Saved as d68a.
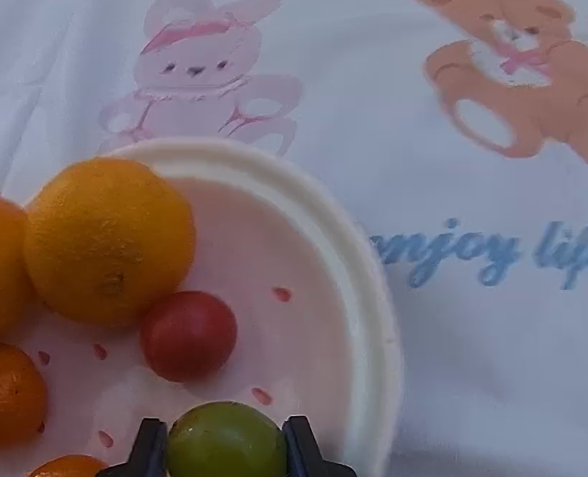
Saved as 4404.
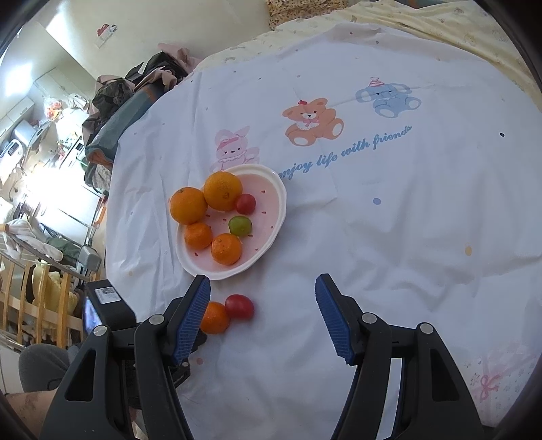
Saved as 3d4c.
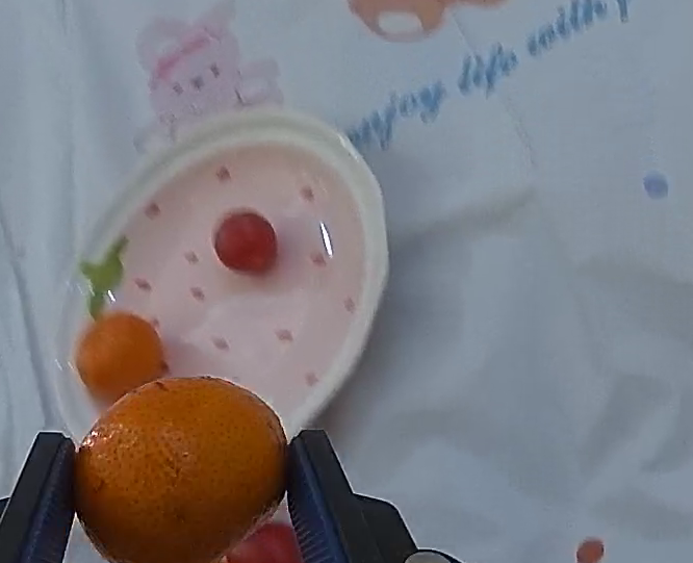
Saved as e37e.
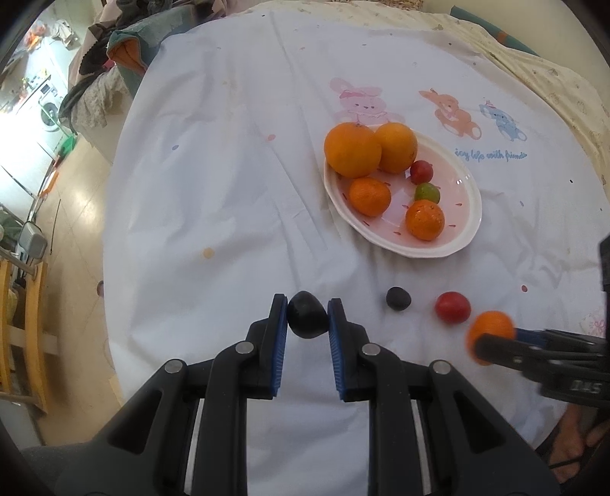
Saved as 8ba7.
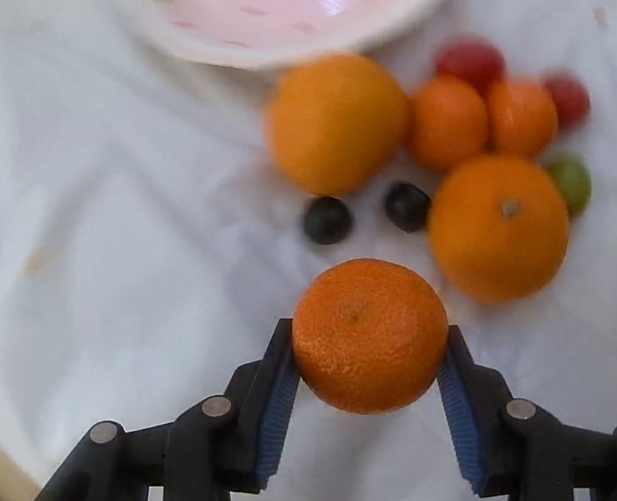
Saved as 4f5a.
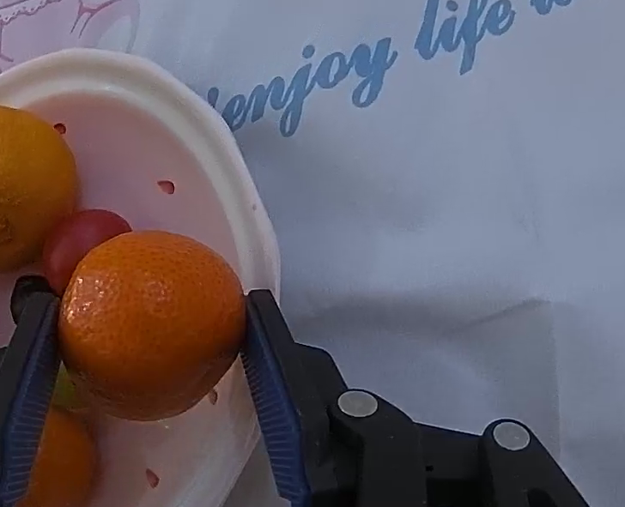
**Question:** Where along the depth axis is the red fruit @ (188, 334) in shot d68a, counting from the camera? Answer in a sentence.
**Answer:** The camera is separated from the red fruit @ (188, 334) in shot d68a by 5.3 inches.

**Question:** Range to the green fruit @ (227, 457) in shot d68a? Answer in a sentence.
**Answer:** The depth of the green fruit @ (227, 457) in shot d68a is 3.7 inches.

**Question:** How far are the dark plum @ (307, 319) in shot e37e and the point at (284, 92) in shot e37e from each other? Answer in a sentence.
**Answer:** Between the dark plum @ (307, 319) in shot e37e and the point at (284, 92) in shot e37e, the distance is 13.8 inches.

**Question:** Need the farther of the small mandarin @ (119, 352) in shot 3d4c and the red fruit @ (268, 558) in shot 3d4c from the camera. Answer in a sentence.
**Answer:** Between the small mandarin @ (119, 352) in shot 3d4c and the red fruit @ (268, 558) in shot 3d4c, the greater distance from the camera belongs to the small mandarin.

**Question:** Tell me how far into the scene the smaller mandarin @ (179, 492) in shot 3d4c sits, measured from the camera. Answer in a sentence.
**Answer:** Judging by eye, the smaller mandarin @ (179, 492) in shot 3d4c is 3.9 inches from the camera.

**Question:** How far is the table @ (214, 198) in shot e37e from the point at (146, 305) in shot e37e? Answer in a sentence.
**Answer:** The 3D distance between the table @ (214, 198) in shot e37e and the point at (146, 305) in shot e37e comes to 5.0 inches.

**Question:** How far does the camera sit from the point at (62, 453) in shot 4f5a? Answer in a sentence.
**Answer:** The point at (62, 453) in shot 4f5a lies at roughly 5.8 inches from the camera.

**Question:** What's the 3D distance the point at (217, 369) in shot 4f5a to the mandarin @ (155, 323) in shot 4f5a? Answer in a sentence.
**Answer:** distance from the point at (217, 369) in shot 4f5a to the mandarin @ (155, 323) in shot 4f5a is roughly 0.7 inches

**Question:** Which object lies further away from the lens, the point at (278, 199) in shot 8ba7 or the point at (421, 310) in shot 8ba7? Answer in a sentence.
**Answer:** Checking the point at (278, 199) in shot 8ba7 against the point at (421, 310) in shot 8ba7, the farther from the camera turns out to be the point at (278, 199) in shot 8ba7.

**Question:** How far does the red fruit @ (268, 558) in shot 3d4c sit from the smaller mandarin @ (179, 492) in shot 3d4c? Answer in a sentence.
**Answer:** The smaller mandarin @ (179, 492) in shot 3d4c and the red fruit @ (268, 558) in shot 3d4c are 5.8 inches apart.

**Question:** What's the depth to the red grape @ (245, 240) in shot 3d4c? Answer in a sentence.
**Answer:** The camera is separated from the red grape @ (245, 240) in shot 3d4c by 12.1 inches.

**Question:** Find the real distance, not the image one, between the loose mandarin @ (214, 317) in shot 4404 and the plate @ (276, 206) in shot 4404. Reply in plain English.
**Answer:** Straight-line distance, the loose mandarin @ (214, 317) in shot 4404 to the plate @ (276, 206) in shot 4404: 6.7 inches.

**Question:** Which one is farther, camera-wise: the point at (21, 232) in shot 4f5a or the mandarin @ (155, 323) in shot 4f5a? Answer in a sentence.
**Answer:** In terms of distance to the camera, between the point at (21, 232) in shot 4f5a and the mandarin @ (155, 323) in shot 4f5a the larger belongs to the point at (21, 232) in shot 4f5a.

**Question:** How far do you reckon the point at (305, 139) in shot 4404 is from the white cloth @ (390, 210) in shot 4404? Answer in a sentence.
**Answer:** In the real scene, the point at (305, 139) in shot 4404 and the white cloth @ (390, 210) in shot 4404 are separated by 7.3 inches, point to point.

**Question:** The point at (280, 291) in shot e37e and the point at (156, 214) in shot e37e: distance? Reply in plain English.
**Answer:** Straight-line distance, the point at (280, 291) in shot e37e to the point at (156, 214) in shot e37e: 6.3 inches.

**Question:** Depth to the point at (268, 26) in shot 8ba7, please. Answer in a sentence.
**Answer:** Looking through the camera, the point at (268, 26) in shot 8ba7 is about 8.1 inches away.

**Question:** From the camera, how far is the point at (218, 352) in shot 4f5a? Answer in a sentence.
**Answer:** Along the camera's viewing axis, the point at (218, 352) in shot 4f5a is 4.1 inches out.

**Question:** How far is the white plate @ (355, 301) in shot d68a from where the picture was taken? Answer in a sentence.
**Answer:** The camera is separated from the white plate @ (355, 301) in shot d68a by 5.1 inches.

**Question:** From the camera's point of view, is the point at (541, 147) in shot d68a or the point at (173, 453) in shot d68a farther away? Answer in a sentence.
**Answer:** Of the pair the point at (173, 453) in shot d68a and the point at (541, 147) in shot d68a, the one farther out is the point at (541, 147) in shot d68a.

